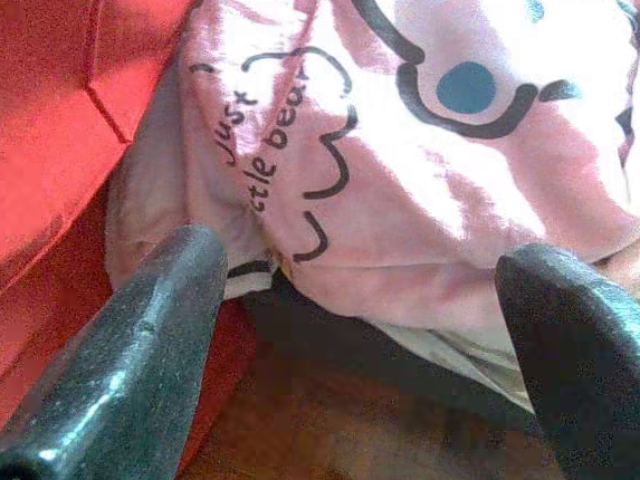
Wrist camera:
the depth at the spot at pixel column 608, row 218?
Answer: About 172 mm.
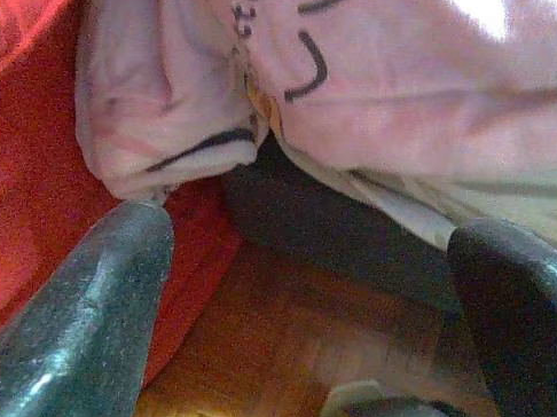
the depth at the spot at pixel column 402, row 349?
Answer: About 525 mm.
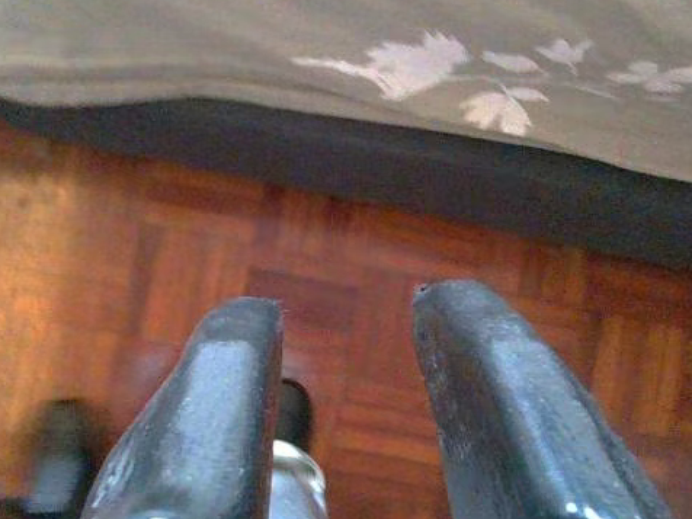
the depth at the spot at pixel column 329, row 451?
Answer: About 672 mm.
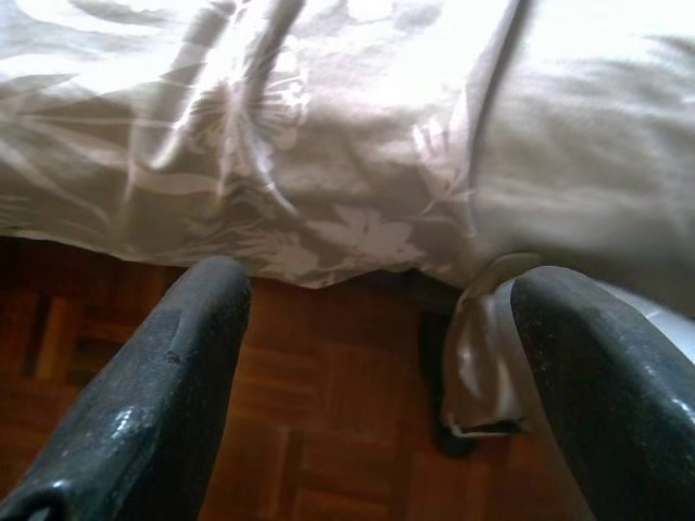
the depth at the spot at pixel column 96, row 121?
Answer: About 249 mm.
